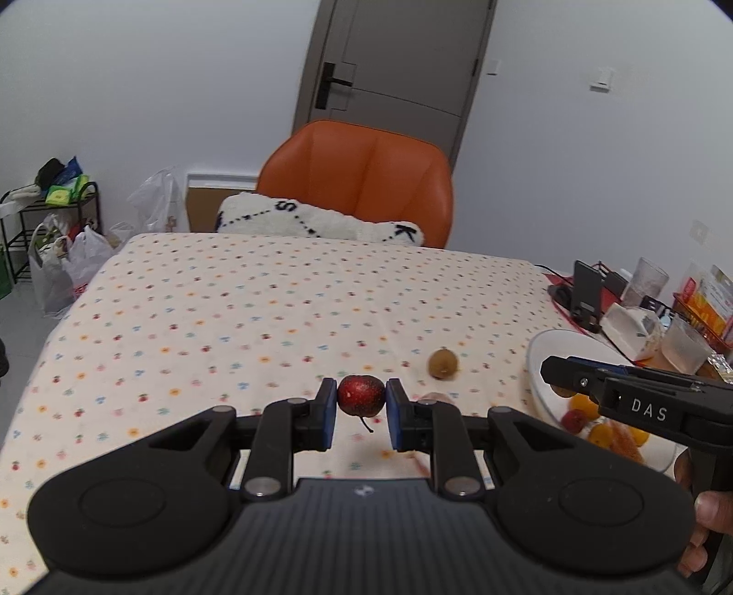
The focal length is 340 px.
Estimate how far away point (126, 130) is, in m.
1.183
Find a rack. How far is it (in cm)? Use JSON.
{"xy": [93, 196], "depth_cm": 123.4}
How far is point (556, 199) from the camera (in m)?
1.084
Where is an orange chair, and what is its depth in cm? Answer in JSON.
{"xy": [362, 179], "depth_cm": 81.7}
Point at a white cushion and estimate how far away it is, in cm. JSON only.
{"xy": [316, 222], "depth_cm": 73.7}
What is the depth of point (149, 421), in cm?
19.7
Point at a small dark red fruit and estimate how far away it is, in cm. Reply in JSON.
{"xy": [361, 395], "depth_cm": 14.2}
